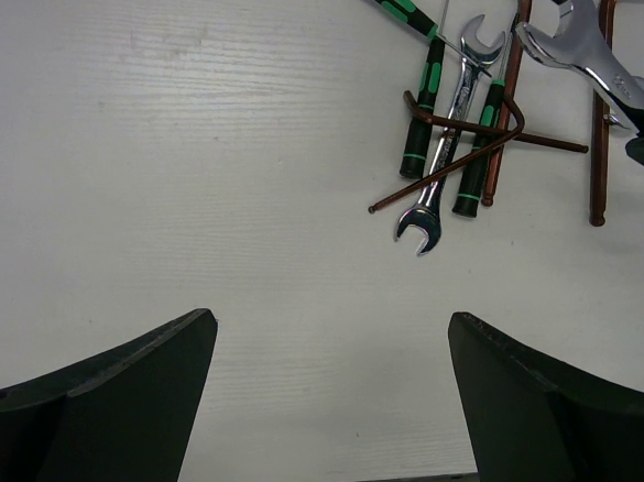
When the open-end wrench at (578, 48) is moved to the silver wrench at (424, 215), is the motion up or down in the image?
down
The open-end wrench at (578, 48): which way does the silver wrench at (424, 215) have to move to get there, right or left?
right
